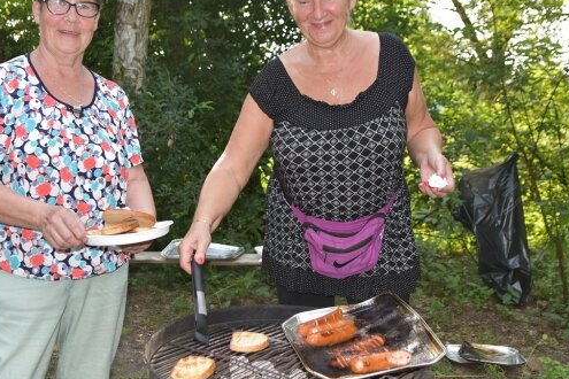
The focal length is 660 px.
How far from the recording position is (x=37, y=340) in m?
2.30

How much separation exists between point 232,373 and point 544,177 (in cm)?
439

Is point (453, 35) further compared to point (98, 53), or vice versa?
point (98, 53)

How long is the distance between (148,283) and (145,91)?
186cm

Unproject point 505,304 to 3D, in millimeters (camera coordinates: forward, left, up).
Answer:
(5746, -1876, -986)

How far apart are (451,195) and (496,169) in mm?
499

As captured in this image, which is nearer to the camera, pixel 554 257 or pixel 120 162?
pixel 120 162

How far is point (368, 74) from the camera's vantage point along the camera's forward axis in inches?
97.7

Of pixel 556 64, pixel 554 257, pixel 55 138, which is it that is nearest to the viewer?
pixel 55 138

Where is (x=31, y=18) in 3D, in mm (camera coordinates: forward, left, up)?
(8357, 3297, 2228)

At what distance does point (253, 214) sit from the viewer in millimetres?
6611

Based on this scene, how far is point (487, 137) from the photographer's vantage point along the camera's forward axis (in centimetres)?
595

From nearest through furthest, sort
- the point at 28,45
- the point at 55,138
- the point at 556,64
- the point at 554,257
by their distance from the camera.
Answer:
the point at 55,138 < the point at 556,64 < the point at 554,257 < the point at 28,45

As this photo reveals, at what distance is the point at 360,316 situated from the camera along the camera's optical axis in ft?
8.14

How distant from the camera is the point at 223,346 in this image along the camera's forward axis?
2.34m

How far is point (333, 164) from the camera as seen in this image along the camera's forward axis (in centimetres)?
242

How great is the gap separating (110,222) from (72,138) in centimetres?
34

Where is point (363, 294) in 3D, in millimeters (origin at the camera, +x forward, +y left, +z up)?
(2592, -308, -411)

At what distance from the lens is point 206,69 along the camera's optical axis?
23.3ft

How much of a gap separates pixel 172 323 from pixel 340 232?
0.71 metres

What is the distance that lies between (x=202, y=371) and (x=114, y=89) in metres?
1.18

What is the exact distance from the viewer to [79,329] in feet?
8.25

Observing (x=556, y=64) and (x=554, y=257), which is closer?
(x=556, y=64)
